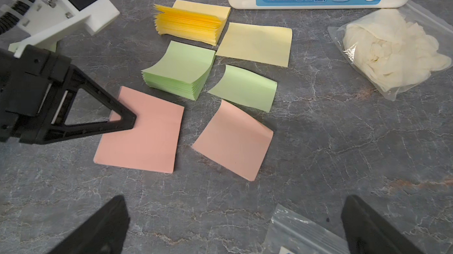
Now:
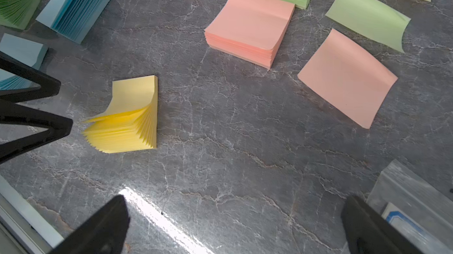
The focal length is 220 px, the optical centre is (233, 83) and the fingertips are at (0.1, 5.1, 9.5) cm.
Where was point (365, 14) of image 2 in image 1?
[246, 83]
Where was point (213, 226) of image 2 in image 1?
out of view
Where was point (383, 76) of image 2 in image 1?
[264, 132]
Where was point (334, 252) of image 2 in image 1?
out of view
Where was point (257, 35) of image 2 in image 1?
[164, 117]
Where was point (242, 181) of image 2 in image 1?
out of view
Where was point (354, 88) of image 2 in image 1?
[242, 147]
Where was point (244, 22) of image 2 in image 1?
[152, 106]
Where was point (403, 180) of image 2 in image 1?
[288, 221]
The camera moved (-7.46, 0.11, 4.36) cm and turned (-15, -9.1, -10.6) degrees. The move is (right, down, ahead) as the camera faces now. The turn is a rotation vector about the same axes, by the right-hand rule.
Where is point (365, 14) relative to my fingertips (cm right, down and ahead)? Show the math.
Match in image 1: (246, 83)
Lens distortion: small
Corrected for the turn = (246, 83) rotated by (15, 9.1, 10.6) degrees = (288, 30)
Parallax in x = 288 − 365 = -77 px
Pixels from centre = 288 − 233 = 55 px
Depth = (focal length × move right − pixels from centre × move ahead) / parallax = (220 × (-7.46) − 55 × 4.36) / (-77) = (-1641.2 − 239.8) / (-77) = -1881 / (-77) = 24.4 cm
Right of the camera ≈ 14.6 cm
Down from the camera ≈ -7.2 cm
Offset = (right, down, depth) − fingertips = (14.6, -7.2, 24.4) − (0.1, 5.1, 9.5) = (14.5, -12.3, 14.9) cm
Is that point where the fingertips would close? no
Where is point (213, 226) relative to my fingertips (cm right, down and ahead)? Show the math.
Match in image 1: out of view, so can't triangulate
Depth by eye ≈ 20.5 cm
Right of the camera ≈ -2.0 cm
Down from the camera ≈ 12.5 cm
Offset = (right, down, depth) − fingertips = (-2.0, 12.5, 20.5) − (0.1, 5.1, 9.5) = (-2.1, 7.4, 11.0) cm
Is that point where the fingertips would close? no
